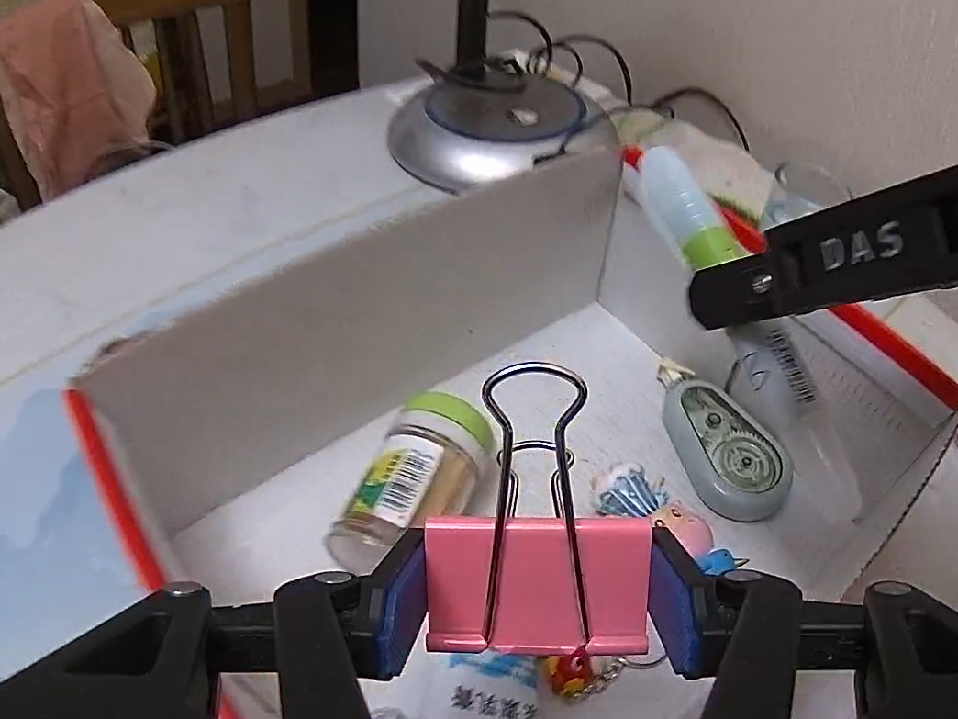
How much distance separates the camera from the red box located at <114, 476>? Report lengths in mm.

The depth is 185 millimetres.

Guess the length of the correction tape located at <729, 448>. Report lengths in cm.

Probably 8.1 centimetres.

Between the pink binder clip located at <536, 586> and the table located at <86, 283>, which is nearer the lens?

That's the pink binder clip.

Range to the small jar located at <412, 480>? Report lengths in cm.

Estimated at 26.7 centimetres.

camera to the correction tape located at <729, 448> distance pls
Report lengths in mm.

It's roughly 330 millimetres from the lens.

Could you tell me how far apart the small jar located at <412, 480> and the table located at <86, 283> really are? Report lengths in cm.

Around 29.4 centimetres.

